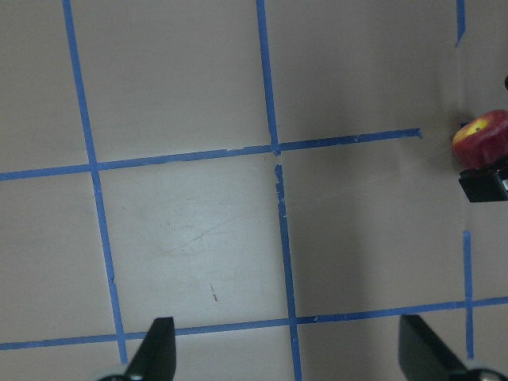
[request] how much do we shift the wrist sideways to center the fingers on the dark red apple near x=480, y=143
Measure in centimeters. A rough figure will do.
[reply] From here, 23 cm right.
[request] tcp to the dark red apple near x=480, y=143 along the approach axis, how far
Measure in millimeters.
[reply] About 260 mm, forward only.
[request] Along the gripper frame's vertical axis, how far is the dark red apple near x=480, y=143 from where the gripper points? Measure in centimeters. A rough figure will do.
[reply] Go 8 cm up.
